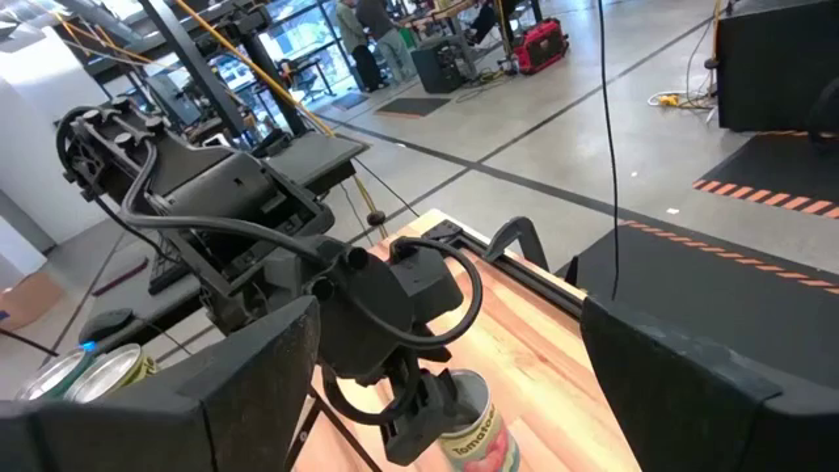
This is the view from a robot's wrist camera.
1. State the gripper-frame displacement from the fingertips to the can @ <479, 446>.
Approximately 3.7 centimeters right, 20.4 centimeters down and 15.0 centimeters forward.
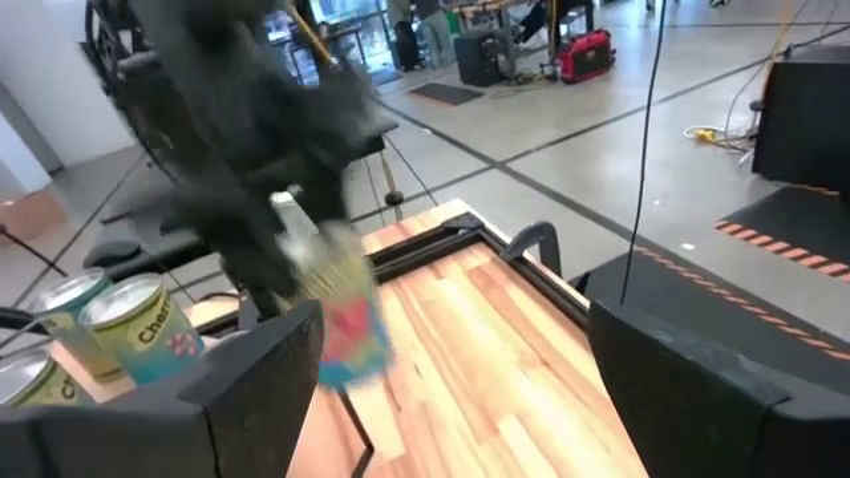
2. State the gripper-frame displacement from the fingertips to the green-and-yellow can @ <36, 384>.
Approximately 28.4 centimeters left, 14.6 centimeters down and 15.3 centimeters forward.
